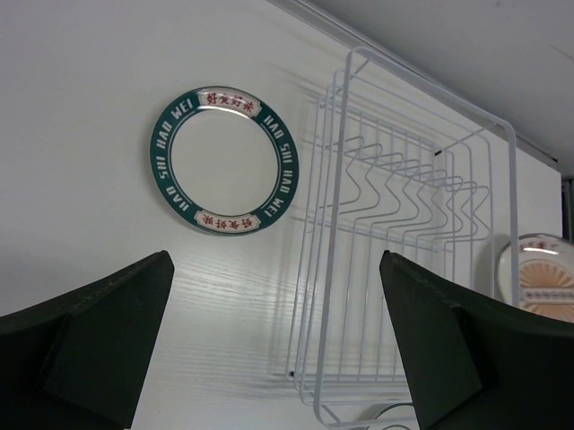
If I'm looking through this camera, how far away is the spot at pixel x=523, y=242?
66 cm.
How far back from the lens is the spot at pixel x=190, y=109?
40 cm.
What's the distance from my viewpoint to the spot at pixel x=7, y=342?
6 cm.
